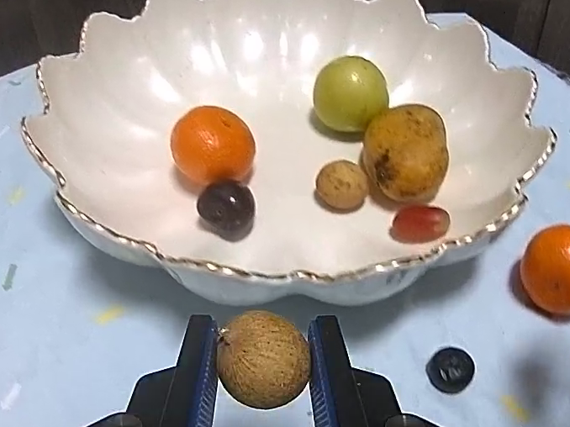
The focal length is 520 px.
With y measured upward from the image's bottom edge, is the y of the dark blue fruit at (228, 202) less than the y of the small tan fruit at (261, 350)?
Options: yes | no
no
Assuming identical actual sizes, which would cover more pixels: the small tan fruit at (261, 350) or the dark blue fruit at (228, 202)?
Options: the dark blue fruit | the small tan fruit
the small tan fruit
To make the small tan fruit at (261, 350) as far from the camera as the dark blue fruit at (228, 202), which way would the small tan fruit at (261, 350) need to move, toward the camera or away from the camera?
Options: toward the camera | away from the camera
away from the camera
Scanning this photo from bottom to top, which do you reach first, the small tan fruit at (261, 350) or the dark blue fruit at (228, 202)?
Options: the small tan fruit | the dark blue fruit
the small tan fruit
